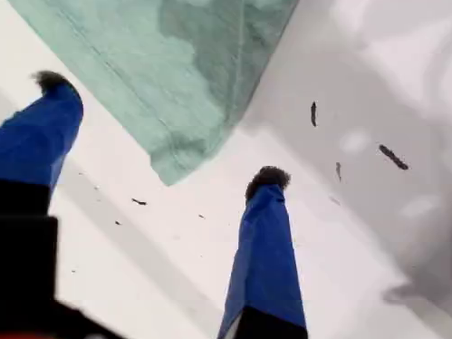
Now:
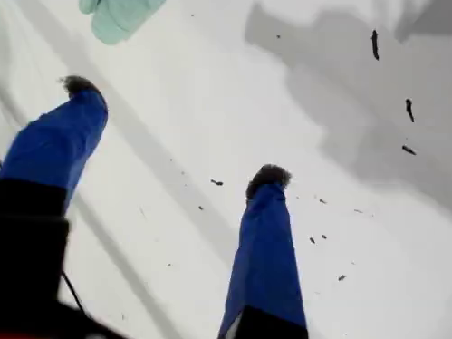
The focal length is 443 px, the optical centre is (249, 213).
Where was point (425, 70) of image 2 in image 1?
[354, 143]
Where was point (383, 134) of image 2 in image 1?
[314, 185]
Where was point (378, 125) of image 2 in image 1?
[310, 177]
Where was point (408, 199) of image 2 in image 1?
[332, 236]
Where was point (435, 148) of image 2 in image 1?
[357, 201]
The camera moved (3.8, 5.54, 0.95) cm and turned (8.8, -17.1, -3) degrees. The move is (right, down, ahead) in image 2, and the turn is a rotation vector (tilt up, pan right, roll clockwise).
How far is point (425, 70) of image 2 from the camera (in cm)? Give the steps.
Same point in image 1: (354, 143)
Lens distortion: small
Corrected for the turn = (354, 143) rotated by (-8.8, 17.1, 3) degrees = (509, 218)
Shift in y = 218 - 70 = 148 px
Pixels from centre = 218 - 213 = 5 px
Depth = (focal length · move down - pixels from centre · move ahead) / shift = (443 · 5.54 - 5 · 0.95) / 148 = (2454.22 - 4.75) / 148 = 2449.47 / 148 = 16.6 cm
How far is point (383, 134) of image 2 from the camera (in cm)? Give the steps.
Same point in image 1: (314, 185)
Lens distortion: small
Corrected for the turn = (314, 185) rotated by (-8.8, 17.1, 3) degrees = (460, 262)
Shift in y = 262 - 134 = 128 px
Pixels from centre = 262 - 213 = 49 px
Depth = (focal length · move down - pixels from centre · move ahead) / shift = (443 · 5.54 - 49 · 0.95) / 128 = (2454.22 - 46.55) / 128 = 2407.67 / 128 = 18.8 cm
